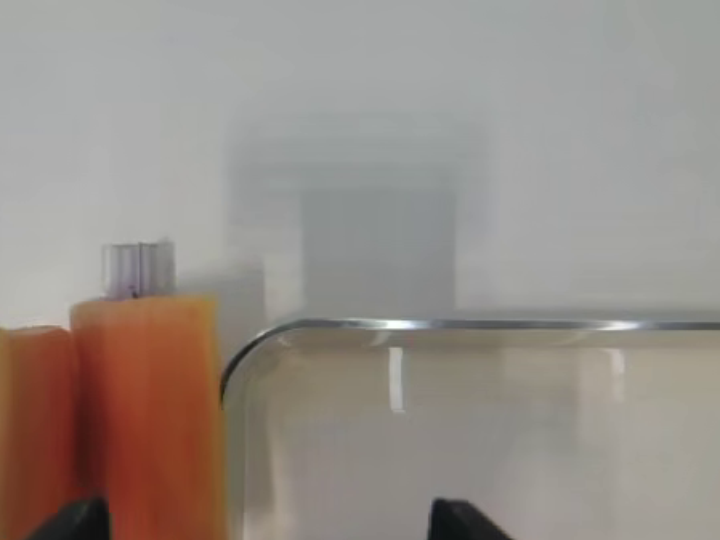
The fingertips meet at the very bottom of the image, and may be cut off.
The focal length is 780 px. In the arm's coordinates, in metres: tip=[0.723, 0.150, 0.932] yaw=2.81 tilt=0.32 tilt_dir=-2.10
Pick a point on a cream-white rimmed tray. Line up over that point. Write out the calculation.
Cream-white rimmed tray: at (278, 340)
Spot straight below the gripper: (237, 411)
Error right in the image: about 0.013 m
Error up in the image: about 0.023 m
Image right, in the arm's axes = (cos(yaw), sin(yaw)) = (cos(2.81), sin(2.81)) = (-0.946, 0.326)
Image up, in the arm's axes = (-sin(yaw), cos(yaw)) = (-0.326, -0.946)
Move = error right * image right + error up * image up = 0.013 * (-0.946, 0.326) + 0.023 * (-0.326, -0.946) = (-0.020, -0.018) m
New position = tip + move = (0.723, 0.150) + (-0.020, -0.018) = (0.703, 0.132) m
Distance to move = sqrt((-0.020)^2 + (-0.018)^2) = 0.027 m
Already lined up (within 0.02 m)? 0.027 >= 0.02, so no
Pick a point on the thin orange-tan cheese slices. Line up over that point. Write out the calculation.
Thin orange-tan cheese slices: at (106, 457)
Spot straight below the gripper: (237, 411)
Error right in the image: about -0.038 m
Error up in the image: about -0.008 m
Image right, in the arm's axes = (cos(yaw), sin(yaw)) = (cos(2.81), sin(2.81)) = (-0.946, 0.326)
Image up, in the arm's axes = (-sin(yaw), cos(yaw)) = (-0.326, -0.946)
Move = error right * image right + error up * image up = -0.038 * (-0.946, 0.326) + (-0.008) * (-0.326, -0.946) = (0.039, -0.005) m
New position = tip + move = (0.723, 0.150) + (0.039, -0.005) = (0.762, 0.145) m
Distance to move = sqrt(0.039^2 + (-0.005)^2) = 0.039 m
Already lined up (within 0.02 m)? 0.039 >= 0.02, so no
